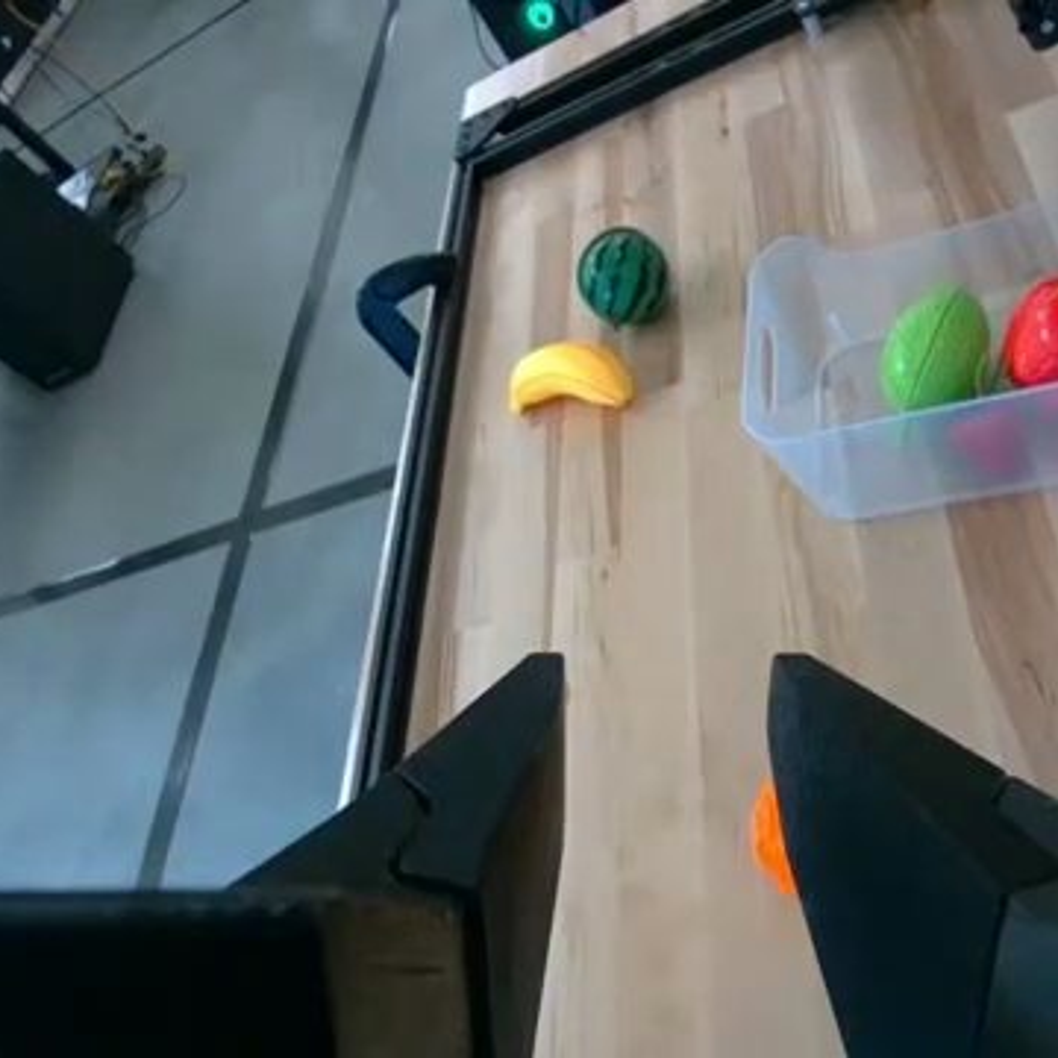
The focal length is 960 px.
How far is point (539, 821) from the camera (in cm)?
8.3
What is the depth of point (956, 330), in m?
0.463
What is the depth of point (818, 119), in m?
0.673
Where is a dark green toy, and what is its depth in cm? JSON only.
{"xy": [627, 263], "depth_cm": 60.9}
